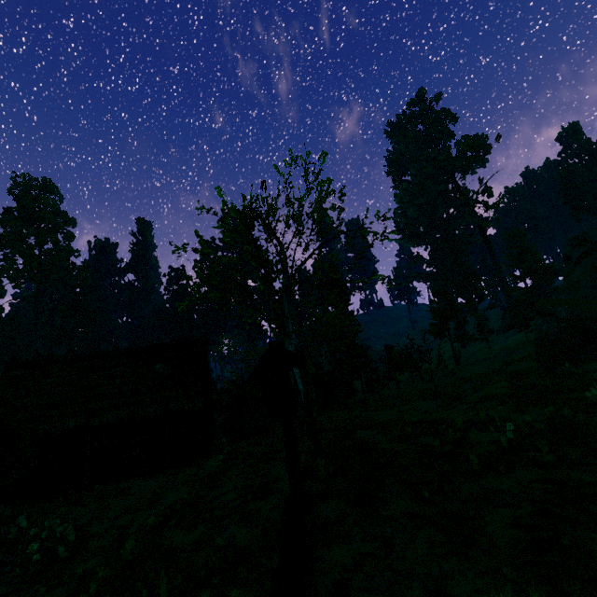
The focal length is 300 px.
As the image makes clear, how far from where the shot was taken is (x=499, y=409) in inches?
532

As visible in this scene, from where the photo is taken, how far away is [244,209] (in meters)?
16.3

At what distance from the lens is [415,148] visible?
240ft

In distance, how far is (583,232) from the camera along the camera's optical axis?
34.4 meters

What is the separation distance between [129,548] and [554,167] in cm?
10929

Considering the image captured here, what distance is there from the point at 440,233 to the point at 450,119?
2704 cm

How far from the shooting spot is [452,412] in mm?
14906

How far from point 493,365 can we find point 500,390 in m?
16.3

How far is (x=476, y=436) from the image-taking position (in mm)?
10039

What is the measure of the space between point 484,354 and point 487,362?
532cm

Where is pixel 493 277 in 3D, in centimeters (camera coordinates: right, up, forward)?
(5221, 561, 7975)

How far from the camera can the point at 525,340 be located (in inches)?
1462

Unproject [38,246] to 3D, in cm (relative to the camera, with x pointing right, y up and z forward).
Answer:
(-5216, 1040, 5994)

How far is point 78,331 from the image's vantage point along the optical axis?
64.5 m

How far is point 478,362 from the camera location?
37562mm

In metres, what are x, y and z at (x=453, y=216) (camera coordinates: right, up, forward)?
(40.52, 21.29, 77.88)

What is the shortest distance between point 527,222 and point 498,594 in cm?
9810
